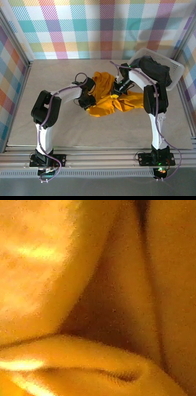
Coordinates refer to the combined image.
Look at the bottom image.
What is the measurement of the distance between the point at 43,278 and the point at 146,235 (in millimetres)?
33

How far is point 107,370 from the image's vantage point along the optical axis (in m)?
0.089

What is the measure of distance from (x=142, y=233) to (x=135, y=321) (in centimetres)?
2.7

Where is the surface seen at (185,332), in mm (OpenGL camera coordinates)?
(27, -11, -103)

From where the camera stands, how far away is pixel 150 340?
10.3 centimetres

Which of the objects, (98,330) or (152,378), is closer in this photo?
(152,378)

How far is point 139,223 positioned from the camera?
102mm

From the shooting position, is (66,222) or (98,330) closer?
(66,222)

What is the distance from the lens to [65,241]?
0.297ft

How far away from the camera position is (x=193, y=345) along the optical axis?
4.06 inches

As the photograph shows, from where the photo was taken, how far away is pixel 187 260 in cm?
10.1

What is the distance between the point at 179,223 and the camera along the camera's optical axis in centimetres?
9.9

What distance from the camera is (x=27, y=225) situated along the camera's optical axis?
0.314 ft

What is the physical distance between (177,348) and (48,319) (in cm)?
4.1

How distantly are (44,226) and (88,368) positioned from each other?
39mm

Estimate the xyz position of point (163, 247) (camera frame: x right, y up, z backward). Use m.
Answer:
(0.020, 0.015, -0.102)

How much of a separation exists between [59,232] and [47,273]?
0.47 inches

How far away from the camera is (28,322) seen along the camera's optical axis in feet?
0.329

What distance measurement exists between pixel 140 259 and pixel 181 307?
0.019 metres

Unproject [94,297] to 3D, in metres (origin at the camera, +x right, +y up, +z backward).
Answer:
(-0.001, 0.000, -0.106)
